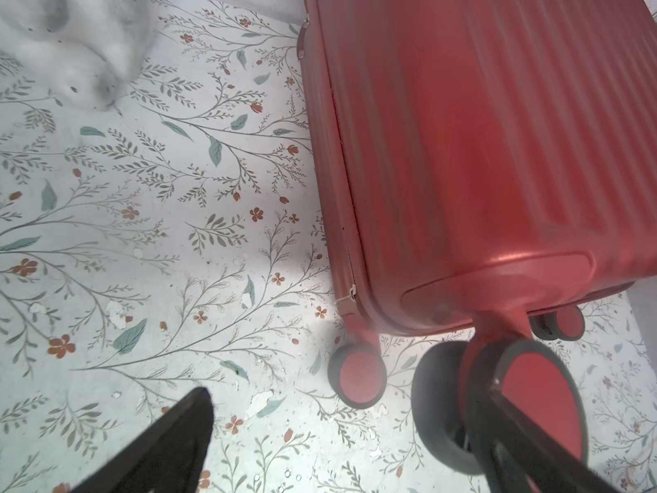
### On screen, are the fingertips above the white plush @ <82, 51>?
no

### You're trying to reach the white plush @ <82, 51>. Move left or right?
left

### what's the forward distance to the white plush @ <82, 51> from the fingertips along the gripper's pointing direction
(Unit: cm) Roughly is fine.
24 cm

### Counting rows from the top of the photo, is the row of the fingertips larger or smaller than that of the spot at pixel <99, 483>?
smaller

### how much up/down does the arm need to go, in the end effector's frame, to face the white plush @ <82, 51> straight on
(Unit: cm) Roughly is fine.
up 12 cm

